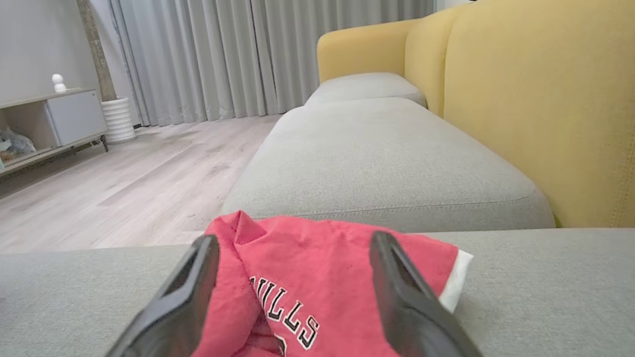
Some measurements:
The red garment at pixel x=326, y=283 vs point x=35, y=333, which is nearer the lens?
The red garment at pixel x=326, y=283.
Give me the depth of point x=545, y=5. Report lengths in cm. Roughly is fine.
71 centimeters.
What's the depth to point x=542, y=240? Report lengths in cm. Roughly is fine.
40 centimeters.
Give me the range from the camera to point x=6, y=101. Report lengths in cm. Roughly is fine.
231 centimeters.
Has point x=327, y=139 got more than 39 centimeters of space between it and the camera?
Yes.
Can you tell how far point x=108, y=91 is from the camera? Report lengths in cm. Roughly is fine.
308 centimeters.
